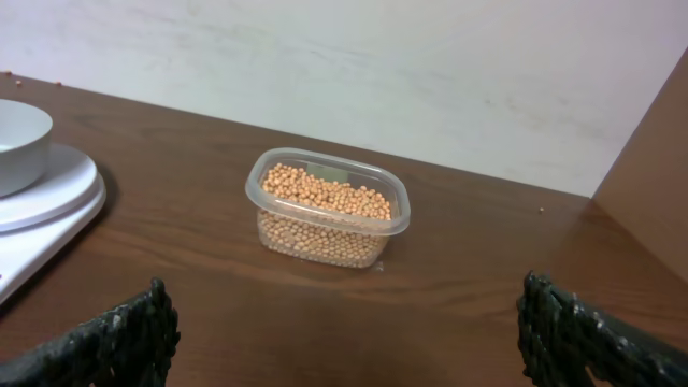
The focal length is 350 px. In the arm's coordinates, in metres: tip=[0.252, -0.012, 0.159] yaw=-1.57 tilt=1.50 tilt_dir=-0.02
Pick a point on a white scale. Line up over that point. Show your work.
White scale: at (54, 208)
Going straight down, the gripper lands: below the picture
Offset right in the picture ≈ -0.213 m
Offset up in the picture ≈ 0.172 m
Picture right, in the arm's axes = (cos(yaw), sin(yaw)) = (cos(-1.57), sin(-1.57)) = (0.001, -1.000)
Picture up, in the arm's axes = (-sin(yaw), cos(yaw)) = (1.000, 0.001)
Move = offset right · picture right + offset up · picture up = -0.213 · (0.001, -1.000) + 0.172 · (1.000, 0.001) = (0.172, 0.213) m
Goal = tip + move = (0.252, -0.012) + (0.172, 0.213) = (0.424, 0.201) m
Distance to move = √(0.172² + 0.213²) = 0.274 m
Lined up before the move (within 0.02 m)? 0.274 ≥ 0.02, so no
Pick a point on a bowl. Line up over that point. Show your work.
Bowl: at (25, 119)
Going straight down, the gripper lands: below the picture
Offset right in the picture ≈ -0.273 m
Offset up in the picture ≈ 0.234 m
Picture right, in the arm's axes = (cos(yaw), sin(yaw)) = (cos(-1.57), sin(-1.57)) = (0.001, -1.000)
Picture up, in the arm's axes = (-sin(yaw), cos(yaw)) = (1.000, 0.001)
Move = offset right · picture right + offset up · picture up = -0.273 · (0.001, -1.000) + 0.234 · (1.000, 0.001) = (0.234, 0.273) m
Goal = tip + move = (0.252, -0.012) + (0.234, 0.273) = (0.486, 0.261) m
Distance to move = √(0.234² + 0.273²) = 0.360 m
Lined up before the move (within 0.02 m)? 0.360 ≥ 0.02, so no
